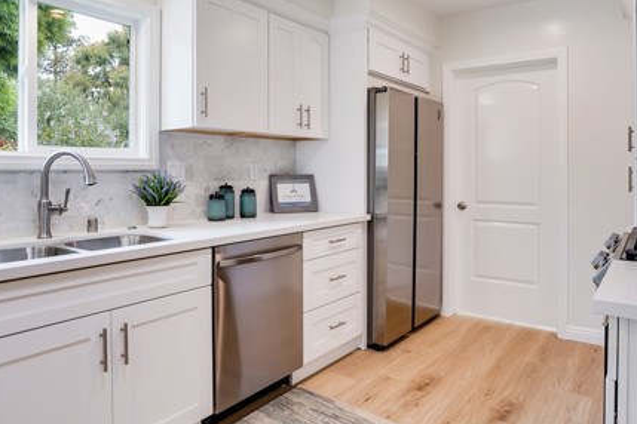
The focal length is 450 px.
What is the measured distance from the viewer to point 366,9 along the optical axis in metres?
2.86

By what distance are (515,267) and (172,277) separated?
265 cm

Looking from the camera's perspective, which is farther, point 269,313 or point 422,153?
point 422,153

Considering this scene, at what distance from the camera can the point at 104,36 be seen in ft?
7.78

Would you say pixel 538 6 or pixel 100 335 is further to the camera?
pixel 538 6

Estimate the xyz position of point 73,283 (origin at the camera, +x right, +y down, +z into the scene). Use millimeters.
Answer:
(-835, 240, 1623)

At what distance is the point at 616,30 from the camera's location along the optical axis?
2.88m

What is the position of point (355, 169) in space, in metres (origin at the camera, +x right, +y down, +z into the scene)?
(0.26, -0.29, 3.03)

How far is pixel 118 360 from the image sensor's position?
1.77 m

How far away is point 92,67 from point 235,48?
74 cm

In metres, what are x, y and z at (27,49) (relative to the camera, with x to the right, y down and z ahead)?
(-1.33, -0.75, 2.08)

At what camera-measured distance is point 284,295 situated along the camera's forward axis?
95.9 inches

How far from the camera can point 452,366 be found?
283 cm

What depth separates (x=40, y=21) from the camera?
2.13 meters

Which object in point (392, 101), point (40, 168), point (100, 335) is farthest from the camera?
point (392, 101)

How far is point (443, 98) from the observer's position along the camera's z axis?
3.65 metres

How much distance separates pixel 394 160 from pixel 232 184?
109 cm

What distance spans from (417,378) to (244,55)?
2.12 m

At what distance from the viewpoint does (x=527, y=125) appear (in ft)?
11.0

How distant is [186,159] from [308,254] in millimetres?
910

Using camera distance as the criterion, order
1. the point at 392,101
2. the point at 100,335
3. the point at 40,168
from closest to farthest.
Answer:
1. the point at 100,335
2. the point at 40,168
3. the point at 392,101

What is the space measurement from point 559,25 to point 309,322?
271 centimetres

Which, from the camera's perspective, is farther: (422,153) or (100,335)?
(422,153)
